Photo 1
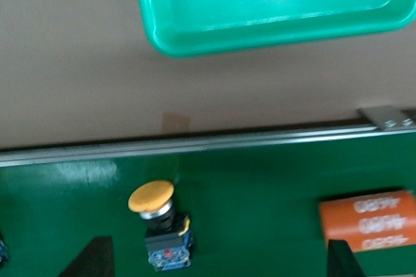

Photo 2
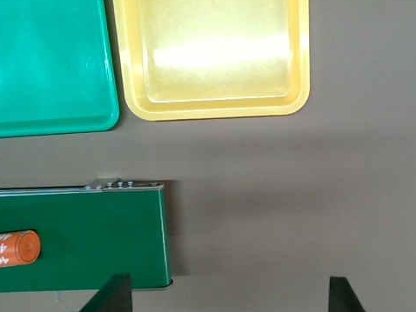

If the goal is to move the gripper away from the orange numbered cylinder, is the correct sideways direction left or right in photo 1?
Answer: left
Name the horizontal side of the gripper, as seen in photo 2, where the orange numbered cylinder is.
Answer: left
